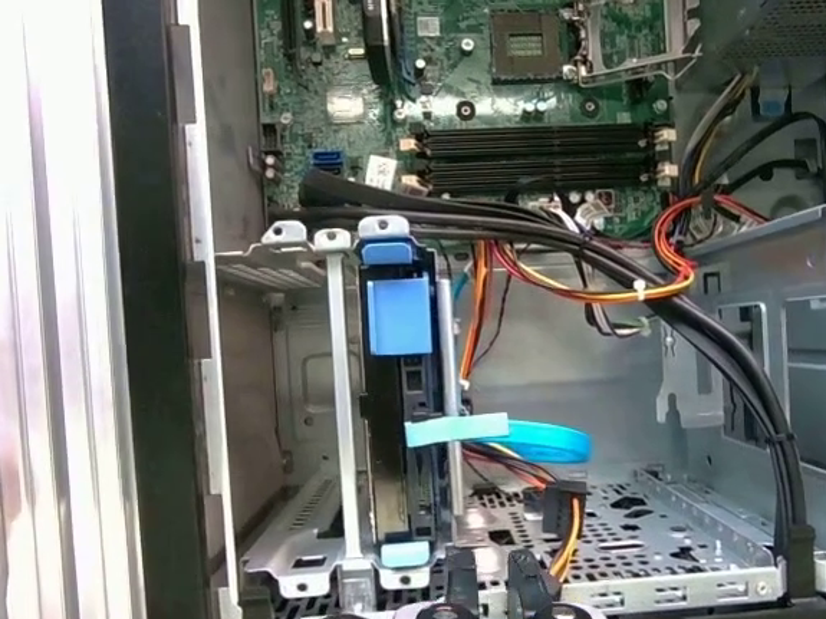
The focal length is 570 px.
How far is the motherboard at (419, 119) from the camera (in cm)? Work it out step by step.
Real span ≈ 24.2 cm
Edges: (262, 119), (667, 119)
Apparent span = 667 - 262 = 405 px
Distance = focal length · real span / apparent span = 570 · 24.2 / 405 = 34.1 cm
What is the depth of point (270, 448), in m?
0.31
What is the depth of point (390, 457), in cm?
20.4
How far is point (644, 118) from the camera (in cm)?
34.3
